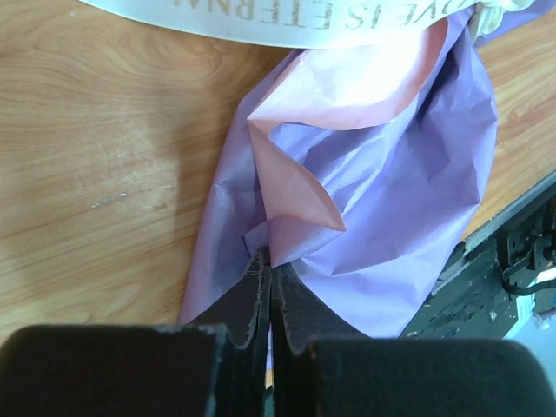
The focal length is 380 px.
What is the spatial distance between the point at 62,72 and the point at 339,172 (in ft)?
0.342

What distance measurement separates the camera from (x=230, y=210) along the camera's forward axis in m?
0.151

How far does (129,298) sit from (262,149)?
77 mm

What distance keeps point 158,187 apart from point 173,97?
3.6cm

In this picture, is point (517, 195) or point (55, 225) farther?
point (517, 195)

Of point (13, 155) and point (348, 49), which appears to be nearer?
point (13, 155)

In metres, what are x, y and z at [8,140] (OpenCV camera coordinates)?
(-0.086, -0.022, 0.117)

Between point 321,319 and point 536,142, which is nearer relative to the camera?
point 321,319

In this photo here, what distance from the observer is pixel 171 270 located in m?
0.154

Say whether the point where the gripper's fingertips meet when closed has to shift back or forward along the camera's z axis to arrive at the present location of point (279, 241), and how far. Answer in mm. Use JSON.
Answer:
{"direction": "back", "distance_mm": 21}

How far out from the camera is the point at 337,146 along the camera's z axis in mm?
150

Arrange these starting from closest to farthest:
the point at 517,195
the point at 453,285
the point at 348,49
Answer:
the point at 348,49, the point at 453,285, the point at 517,195

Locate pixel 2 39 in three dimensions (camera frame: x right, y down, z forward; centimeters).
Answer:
(-8.5, -5.2, 11.4)

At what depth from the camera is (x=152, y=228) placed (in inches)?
5.81

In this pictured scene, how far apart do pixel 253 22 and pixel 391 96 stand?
0.062m

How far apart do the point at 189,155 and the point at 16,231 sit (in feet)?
0.218

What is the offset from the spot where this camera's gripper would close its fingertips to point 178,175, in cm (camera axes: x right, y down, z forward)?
(-3.7, -3.3, 0.2)

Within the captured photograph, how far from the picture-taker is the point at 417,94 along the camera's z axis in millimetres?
156

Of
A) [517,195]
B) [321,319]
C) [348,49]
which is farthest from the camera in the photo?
[517,195]

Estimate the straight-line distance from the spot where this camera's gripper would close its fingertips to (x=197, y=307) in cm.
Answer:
3.7

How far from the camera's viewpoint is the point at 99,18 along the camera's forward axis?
0.129 metres

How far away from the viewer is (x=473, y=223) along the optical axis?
30.0 cm

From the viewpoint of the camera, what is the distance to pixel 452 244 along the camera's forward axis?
0.165 meters

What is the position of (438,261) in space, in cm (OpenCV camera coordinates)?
(7.0, 2.3, 16.3)

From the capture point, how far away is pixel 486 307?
315mm

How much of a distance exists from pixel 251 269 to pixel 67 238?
0.222 ft

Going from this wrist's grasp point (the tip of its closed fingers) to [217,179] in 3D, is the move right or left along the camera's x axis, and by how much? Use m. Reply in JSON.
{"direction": "left", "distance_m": 0.021}
